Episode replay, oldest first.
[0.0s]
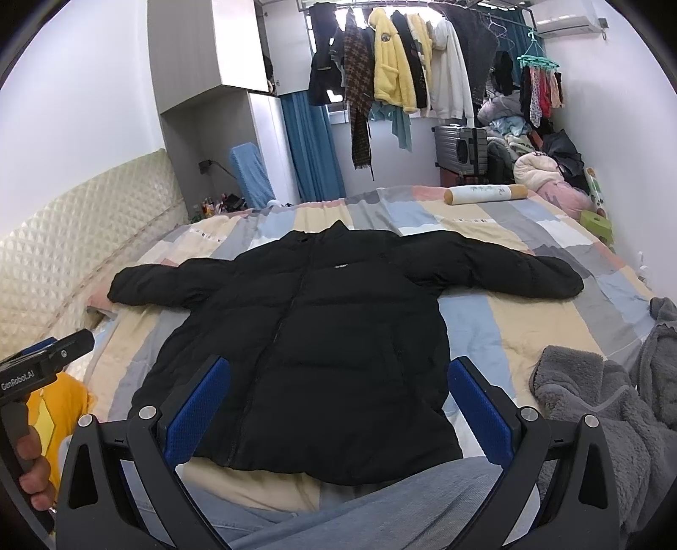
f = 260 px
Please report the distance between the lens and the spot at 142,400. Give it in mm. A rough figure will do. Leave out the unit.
330
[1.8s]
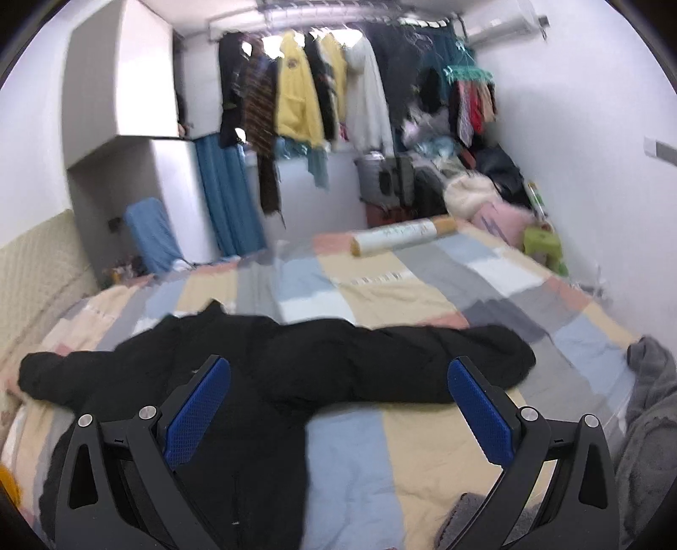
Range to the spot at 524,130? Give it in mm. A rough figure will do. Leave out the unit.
1211
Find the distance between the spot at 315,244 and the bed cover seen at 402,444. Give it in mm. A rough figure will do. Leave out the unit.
778
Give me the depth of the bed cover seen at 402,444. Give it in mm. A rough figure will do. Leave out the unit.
298
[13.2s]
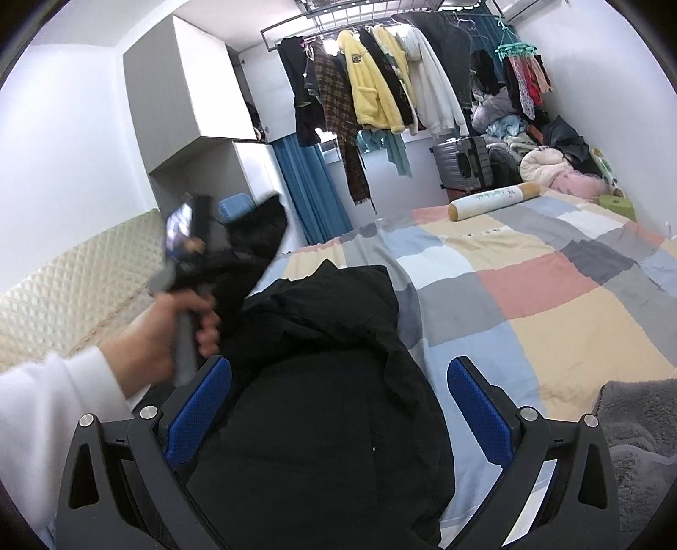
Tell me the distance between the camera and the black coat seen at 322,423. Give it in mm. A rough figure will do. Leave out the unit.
255
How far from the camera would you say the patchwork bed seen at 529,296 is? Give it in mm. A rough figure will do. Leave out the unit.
361
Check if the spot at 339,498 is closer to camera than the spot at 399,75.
Yes
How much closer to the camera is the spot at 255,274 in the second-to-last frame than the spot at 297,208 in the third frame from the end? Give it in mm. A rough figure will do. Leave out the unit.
299
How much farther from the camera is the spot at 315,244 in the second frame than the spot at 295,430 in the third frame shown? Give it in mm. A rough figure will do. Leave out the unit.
717
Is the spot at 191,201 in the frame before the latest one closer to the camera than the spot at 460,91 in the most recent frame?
No
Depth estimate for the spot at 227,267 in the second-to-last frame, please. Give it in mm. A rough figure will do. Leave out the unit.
909
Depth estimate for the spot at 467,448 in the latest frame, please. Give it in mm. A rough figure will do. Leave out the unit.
199
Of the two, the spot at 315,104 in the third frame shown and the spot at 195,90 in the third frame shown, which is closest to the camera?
spot at 195,90 in the third frame shown
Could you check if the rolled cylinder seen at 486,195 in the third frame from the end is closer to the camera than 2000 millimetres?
Yes
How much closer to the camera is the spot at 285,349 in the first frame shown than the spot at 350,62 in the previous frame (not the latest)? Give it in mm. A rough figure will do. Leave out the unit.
644
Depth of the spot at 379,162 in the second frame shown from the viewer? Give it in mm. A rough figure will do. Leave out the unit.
1678
